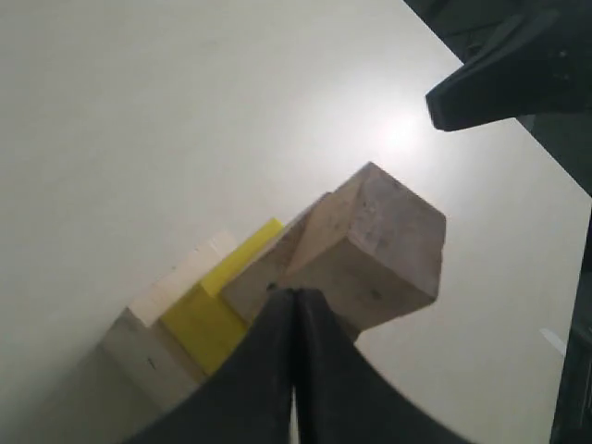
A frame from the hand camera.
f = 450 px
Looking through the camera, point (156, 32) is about 47.2 centimetres away.
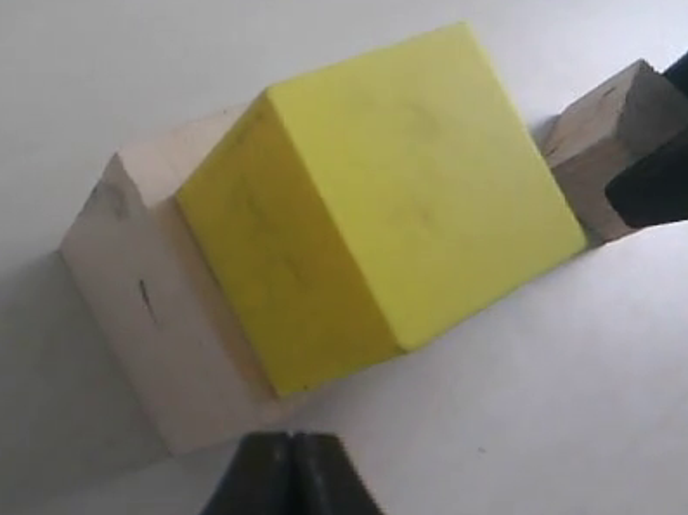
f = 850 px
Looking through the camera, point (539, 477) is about 34.7 centimetres away.
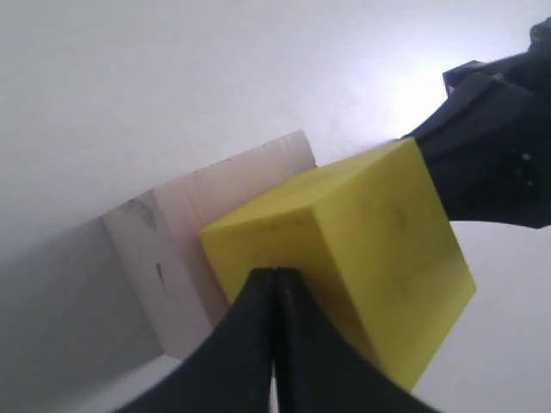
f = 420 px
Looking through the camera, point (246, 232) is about 12.9 centimetres away.
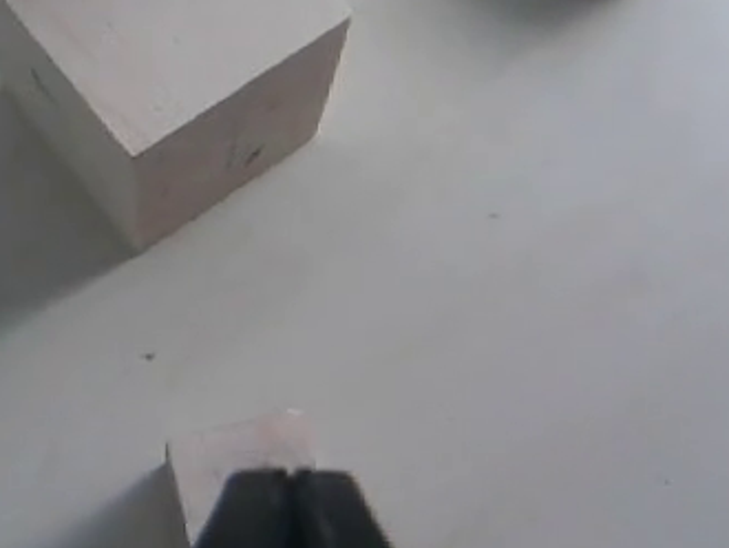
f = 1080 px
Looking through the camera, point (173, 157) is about 30.7 centimetres away.
